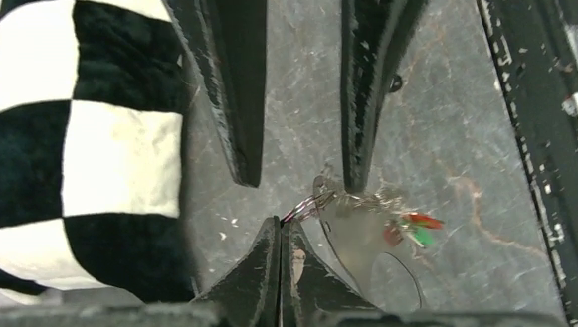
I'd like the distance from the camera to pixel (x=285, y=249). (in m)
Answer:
0.116 m
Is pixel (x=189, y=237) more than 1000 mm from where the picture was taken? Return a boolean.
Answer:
False
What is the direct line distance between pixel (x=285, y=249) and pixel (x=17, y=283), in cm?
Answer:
64.9 cm
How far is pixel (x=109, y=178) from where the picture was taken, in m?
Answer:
0.511 m
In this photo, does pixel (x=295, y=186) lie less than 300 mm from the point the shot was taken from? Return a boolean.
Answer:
False
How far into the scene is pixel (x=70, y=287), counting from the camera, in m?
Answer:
0.577 m
